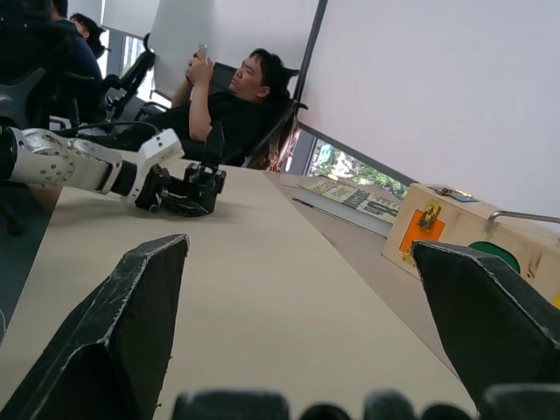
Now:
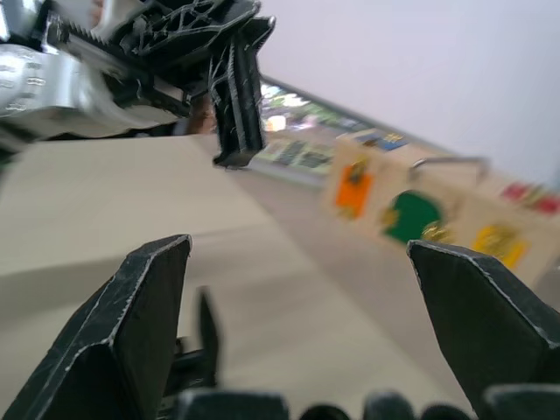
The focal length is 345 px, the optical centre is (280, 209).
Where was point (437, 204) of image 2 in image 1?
[511, 258]
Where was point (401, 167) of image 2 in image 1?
[476, 218]
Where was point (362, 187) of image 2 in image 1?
[434, 234]
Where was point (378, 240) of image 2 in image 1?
hidden
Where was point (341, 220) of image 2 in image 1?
[405, 264]
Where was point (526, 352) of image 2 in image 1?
on the gripper
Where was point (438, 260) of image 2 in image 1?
on the gripper
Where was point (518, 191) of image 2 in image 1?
out of view
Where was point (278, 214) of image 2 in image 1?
[343, 249]
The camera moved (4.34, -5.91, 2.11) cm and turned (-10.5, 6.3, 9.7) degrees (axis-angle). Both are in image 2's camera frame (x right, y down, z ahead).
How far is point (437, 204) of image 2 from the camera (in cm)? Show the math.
Match in image 1: (511, 258)
Lens distortion: small
Without the rotation = (511, 258) rotated by (10.5, -6.3, -9.7) degrees = (459, 160)
Parallax in y = 160 - 204 = -44 px
Pixels from centre = 160 - 209 = -49 px
Depth = (focal length * move down - pixels from centre * move ahead) / parallax = (345 * (-5.91) - (-49) * 2.11) / (-44) = (-2038.95 - (-103.39)) / (-44) = -1935.56 / (-44) = 44.0 cm
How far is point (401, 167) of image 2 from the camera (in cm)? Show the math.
Match in image 1: (476, 218)
Lens distortion: small
Without the rotation = (476, 218) rotated by (10.5, -6.3, -9.7) degrees = (426, 127)
Parallax in y = 127 - 167 = -40 px
Pixels from centre = 127 - 209 = -82 px
Depth = (focal length * move down - pixels from centre * move ahead) / parallax = (345 * (-5.91) - (-82) * 2.11) / (-40) = (-2038.95 - (-173.02)) / (-40) = -1865.93 / (-40) = 46.6 cm
